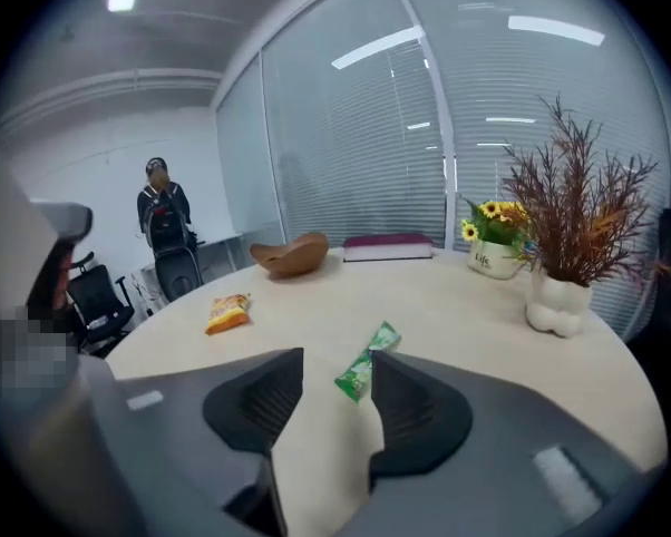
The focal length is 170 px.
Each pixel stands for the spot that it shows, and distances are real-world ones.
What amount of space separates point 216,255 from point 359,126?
6.656 ft

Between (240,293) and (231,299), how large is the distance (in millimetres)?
113

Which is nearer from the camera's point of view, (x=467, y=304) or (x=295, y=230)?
(x=467, y=304)

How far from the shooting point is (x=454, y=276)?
339 mm

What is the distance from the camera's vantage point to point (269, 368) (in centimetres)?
6.7

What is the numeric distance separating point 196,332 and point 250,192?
4.827 ft

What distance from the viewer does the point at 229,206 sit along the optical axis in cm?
177.0

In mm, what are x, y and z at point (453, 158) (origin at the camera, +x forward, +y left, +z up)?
(475, -427, 400)

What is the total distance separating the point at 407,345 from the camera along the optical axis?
19.2 cm

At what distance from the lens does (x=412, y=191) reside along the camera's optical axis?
627 mm

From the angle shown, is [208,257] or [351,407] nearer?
[351,407]

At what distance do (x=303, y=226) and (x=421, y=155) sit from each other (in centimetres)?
80.3

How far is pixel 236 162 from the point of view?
53.52 inches

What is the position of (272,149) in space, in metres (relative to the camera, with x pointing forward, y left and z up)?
(1.027, 0.454, 0.854)

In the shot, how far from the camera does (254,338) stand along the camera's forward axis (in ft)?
0.781

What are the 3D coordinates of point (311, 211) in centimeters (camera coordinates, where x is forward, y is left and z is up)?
(101.7, 15.0, 35.9)

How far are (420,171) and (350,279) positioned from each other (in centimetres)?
54.2

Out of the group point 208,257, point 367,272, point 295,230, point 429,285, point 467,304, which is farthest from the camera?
point 208,257

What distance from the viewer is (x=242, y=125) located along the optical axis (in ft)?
3.721

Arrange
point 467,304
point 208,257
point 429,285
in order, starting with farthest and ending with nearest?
1. point 208,257
2. point 429,285
3. point 467,304

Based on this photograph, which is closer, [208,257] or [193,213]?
[193,213]

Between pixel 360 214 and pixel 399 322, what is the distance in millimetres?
683

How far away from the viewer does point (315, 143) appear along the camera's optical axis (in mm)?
814
